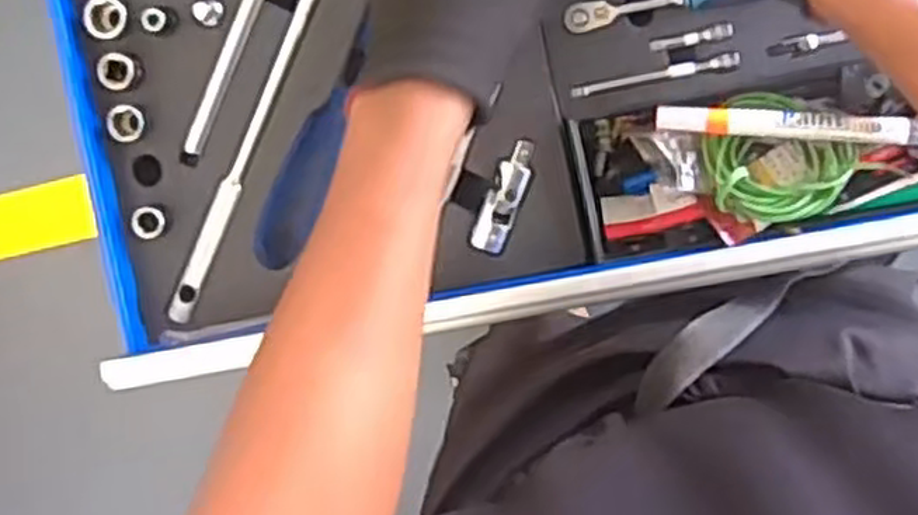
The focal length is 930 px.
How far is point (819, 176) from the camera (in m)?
0.54
